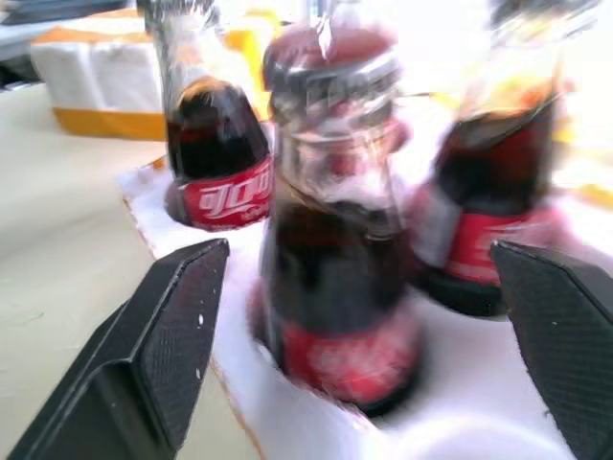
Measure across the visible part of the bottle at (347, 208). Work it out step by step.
True size ≈ 3.4 cm
Edge pixels: (271, 215), (395, 205)
Size in pixels = √((395 − 271)² + (215 − 205)²) = 124 px
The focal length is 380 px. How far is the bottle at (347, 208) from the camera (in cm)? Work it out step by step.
Distance from the camera = focal length × true size / size in pixels = 380 × 3.4 / 124 = 10.4 cm
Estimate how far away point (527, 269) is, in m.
0.083
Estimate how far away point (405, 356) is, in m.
0.115
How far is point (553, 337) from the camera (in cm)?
7.3
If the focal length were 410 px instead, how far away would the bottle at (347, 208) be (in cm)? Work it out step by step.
Distance from the camera = focal length × true size / size in pixels = 410 × 3.4 / 124 = 11.2 cm
